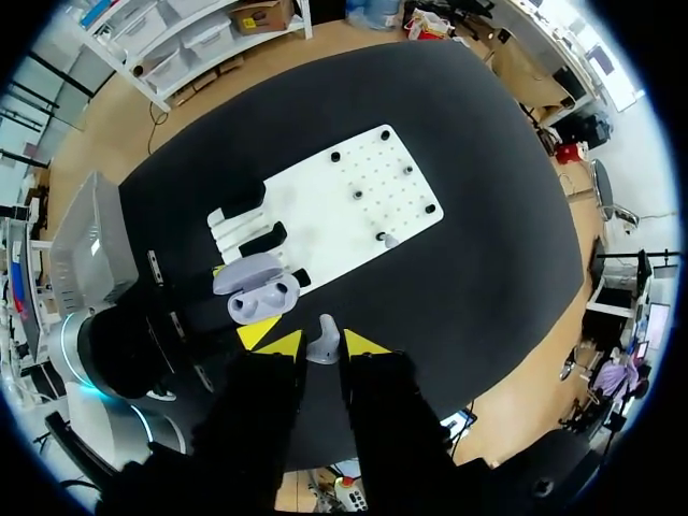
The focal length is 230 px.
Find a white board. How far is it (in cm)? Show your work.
Pixel: (333, 226)
Edges: (297, 163), (350, 270)
Apparent size = sqrt((350 - 297)^2 + (270 - 163)^2) = 119 px
Physical size ≈ 15.8 cm
Distance from the camera = focal length * physical size / apparent size = 230 * 15.8 / 119 = 30.5 cm
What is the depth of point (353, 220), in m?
0.29
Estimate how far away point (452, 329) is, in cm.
28.5
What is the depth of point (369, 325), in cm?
28.8
